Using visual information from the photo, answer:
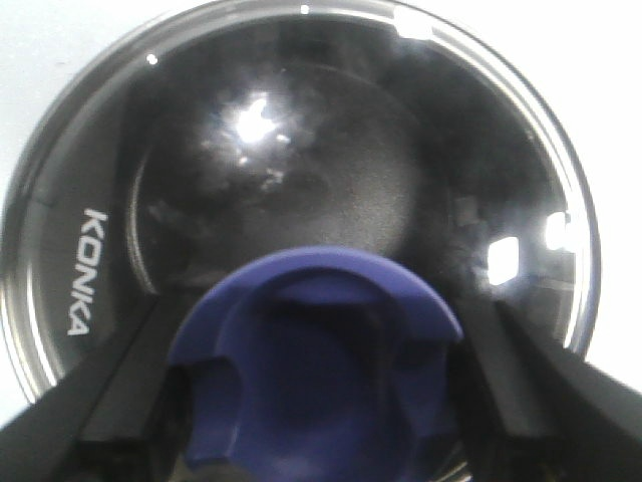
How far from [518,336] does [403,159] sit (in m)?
0.13

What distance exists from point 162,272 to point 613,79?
0.22 meters

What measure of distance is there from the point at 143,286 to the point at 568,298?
0.549 ft

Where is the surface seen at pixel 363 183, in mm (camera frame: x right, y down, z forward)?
(19, -16, 219)

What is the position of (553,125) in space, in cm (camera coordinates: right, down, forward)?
(6.3, -2.6, 13.5)

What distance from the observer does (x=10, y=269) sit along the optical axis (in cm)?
13.6

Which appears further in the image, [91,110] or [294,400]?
[91,110]

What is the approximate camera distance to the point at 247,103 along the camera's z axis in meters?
0.21

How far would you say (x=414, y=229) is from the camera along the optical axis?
22.5cm

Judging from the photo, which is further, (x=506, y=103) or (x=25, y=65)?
(x=25, y=65)

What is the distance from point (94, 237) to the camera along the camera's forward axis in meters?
0.19

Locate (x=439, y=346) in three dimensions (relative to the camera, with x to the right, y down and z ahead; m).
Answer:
(0.022, 0.024, 0.094)

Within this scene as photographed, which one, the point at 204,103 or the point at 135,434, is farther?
the point at 204,103

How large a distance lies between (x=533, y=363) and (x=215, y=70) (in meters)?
0.16

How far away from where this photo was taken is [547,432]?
7.6cm

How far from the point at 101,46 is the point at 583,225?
0.19 metres

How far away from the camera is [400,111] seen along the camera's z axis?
211 millimetres

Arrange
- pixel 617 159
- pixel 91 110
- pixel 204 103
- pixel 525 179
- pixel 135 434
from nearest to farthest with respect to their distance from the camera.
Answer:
pixel 135 434 < pixel 91 110 < pixel 525 179 < pixel 204 103 < pixel 617 159

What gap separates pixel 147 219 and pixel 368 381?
5.75 inches

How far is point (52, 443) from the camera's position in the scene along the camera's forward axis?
0.227 feet

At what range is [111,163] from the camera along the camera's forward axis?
0.19 metres

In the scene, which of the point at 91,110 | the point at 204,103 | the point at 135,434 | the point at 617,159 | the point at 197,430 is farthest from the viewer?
the point at 617,159

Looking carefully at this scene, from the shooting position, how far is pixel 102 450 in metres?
0.07
